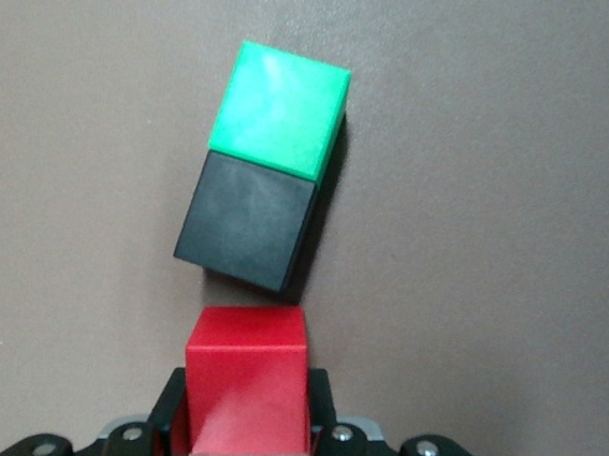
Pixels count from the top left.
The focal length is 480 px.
- the red cube @ (247, 372) aperture needed: 3.4 centimetres.
- camera-to-black cube @ (249, 229) distance: 15.3 centimetres.
- range the green cube @ (279, 107) to the red cube @ (247, 372): 8.2 centimetres.
